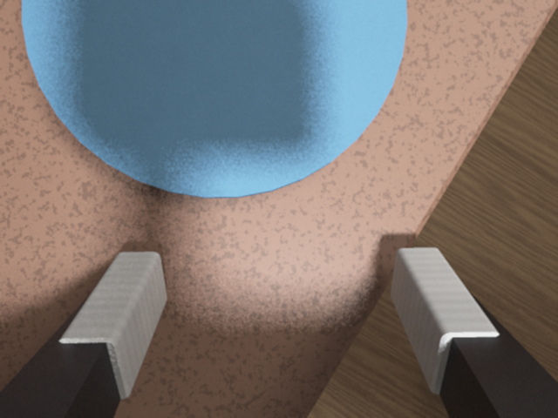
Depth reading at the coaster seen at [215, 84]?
It's 9.9 cm away.

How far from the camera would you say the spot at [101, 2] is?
9.9 cm from the camera.

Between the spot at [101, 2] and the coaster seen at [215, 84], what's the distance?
I'd say 3.5 cm.

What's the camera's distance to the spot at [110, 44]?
Estimated at 9.8 cm.

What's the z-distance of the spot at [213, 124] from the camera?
Around 9.9 cm.

